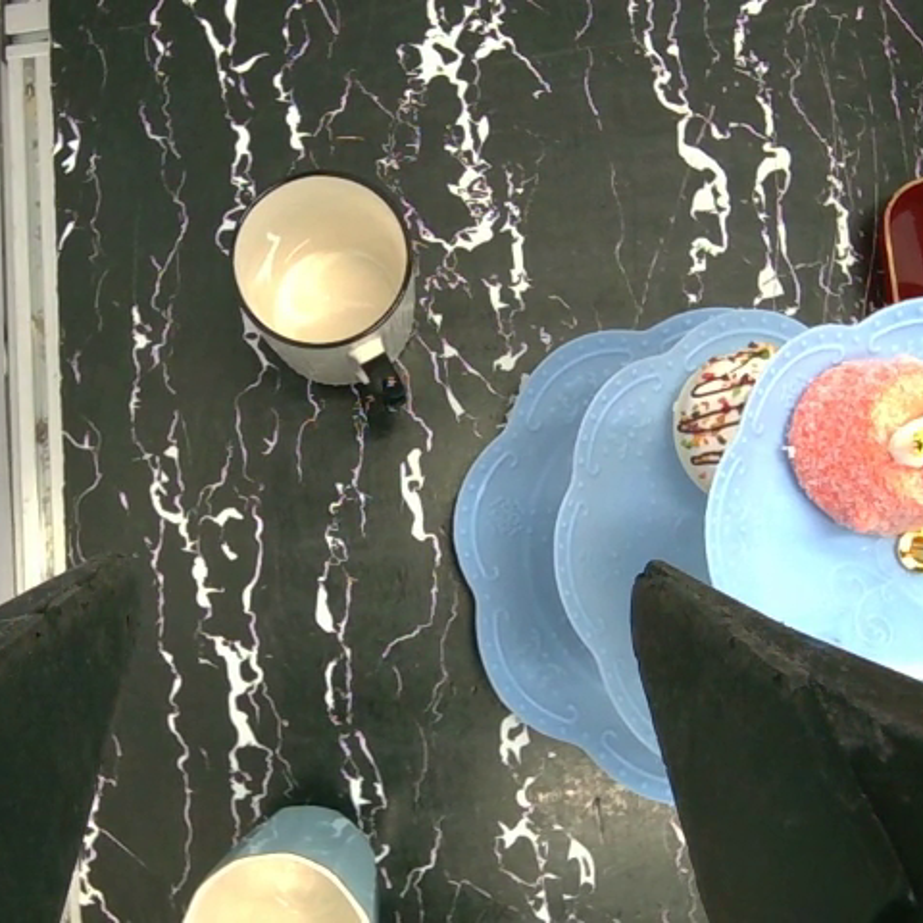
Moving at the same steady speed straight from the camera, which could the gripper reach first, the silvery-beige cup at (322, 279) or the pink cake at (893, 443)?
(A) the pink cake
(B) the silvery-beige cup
A
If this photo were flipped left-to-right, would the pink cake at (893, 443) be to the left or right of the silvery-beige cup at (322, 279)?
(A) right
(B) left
B
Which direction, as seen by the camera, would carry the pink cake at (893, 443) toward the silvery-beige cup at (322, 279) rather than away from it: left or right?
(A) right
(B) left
B
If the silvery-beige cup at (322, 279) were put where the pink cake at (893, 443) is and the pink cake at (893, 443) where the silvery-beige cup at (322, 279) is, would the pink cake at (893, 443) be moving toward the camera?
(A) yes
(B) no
B
